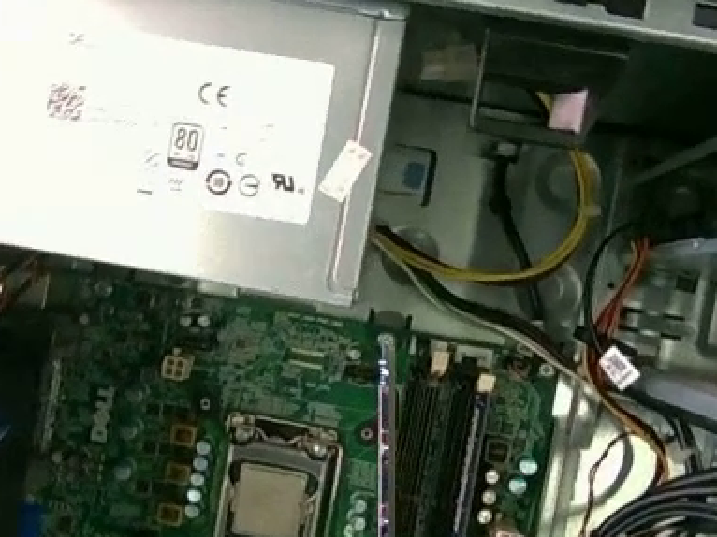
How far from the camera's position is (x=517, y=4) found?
0.614 feet

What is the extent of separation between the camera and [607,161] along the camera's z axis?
13.49 inches

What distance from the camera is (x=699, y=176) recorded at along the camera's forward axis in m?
0.267

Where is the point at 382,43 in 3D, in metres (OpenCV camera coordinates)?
(0.006, -0.058, 0.196)

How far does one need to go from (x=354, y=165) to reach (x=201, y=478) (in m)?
0.191

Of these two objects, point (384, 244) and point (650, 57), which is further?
point (384, 244)

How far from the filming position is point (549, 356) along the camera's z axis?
1.057 feet

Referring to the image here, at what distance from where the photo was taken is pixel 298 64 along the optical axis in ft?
0.644

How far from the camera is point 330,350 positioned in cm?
33.5

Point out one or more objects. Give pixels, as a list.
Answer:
- ram [386, 464]

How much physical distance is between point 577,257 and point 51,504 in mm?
268

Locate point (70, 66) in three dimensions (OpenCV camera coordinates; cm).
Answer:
(-7.7, -5.4, 19.8)

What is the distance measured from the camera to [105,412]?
335mm

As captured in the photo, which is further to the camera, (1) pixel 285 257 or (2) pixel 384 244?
(2) pixel 384 244

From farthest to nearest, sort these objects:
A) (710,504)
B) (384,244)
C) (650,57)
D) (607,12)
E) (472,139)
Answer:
(472,139), (384,244), (710,504), (650,57), (607,12)

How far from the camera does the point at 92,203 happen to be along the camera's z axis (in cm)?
19.7

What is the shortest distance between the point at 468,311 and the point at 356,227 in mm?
149

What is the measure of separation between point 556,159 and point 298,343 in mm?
145
